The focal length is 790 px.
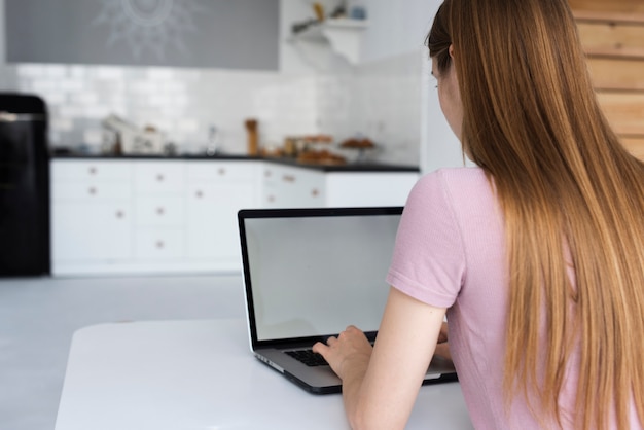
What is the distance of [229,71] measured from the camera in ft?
21.3

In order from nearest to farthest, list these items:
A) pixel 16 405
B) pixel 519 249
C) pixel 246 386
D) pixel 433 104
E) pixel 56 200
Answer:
pixel 519 249, pixel 246 386, pixel 433 104, pixel 16 405, pixel 56 200

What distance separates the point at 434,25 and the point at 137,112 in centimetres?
559

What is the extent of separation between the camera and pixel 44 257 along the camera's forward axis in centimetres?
571

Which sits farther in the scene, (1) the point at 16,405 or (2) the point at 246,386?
(1) the point at 16,405

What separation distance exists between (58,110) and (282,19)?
6.43ft

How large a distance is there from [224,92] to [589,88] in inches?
226

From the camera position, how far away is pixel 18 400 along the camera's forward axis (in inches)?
123

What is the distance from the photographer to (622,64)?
319 centimetres

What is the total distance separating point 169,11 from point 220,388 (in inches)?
223

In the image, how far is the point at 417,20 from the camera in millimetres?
4594

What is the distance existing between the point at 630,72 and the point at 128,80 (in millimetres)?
4241

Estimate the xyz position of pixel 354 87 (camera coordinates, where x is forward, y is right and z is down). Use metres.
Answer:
(5.98, 0.25, -0.96)

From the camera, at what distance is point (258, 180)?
6082mm

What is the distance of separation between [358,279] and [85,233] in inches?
184

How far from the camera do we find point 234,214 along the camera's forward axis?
601 cm

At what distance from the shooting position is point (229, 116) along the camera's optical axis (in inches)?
257

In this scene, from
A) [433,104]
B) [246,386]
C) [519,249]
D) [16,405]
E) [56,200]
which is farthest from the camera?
[56,200]

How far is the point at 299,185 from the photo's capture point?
4.98 m

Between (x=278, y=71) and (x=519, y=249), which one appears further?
(x=278, y=71)

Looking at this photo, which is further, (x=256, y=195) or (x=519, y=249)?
(x=256, y=195)

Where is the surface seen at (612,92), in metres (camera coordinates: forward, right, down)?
(3.13, 1.15, -0.49)

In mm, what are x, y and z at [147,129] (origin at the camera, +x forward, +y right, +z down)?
(6230, -1378, -679)
